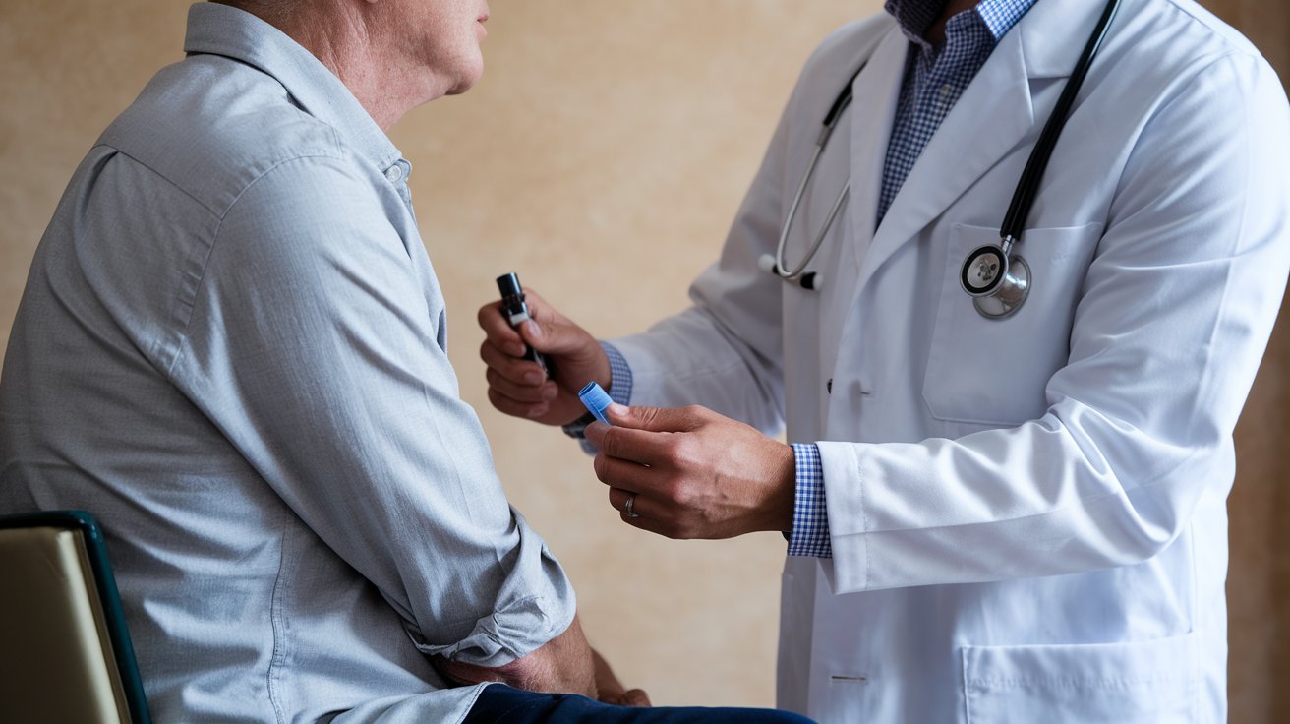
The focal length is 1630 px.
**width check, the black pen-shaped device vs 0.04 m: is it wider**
Nope

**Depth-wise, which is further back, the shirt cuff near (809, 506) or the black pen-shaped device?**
The black pen-shaped device

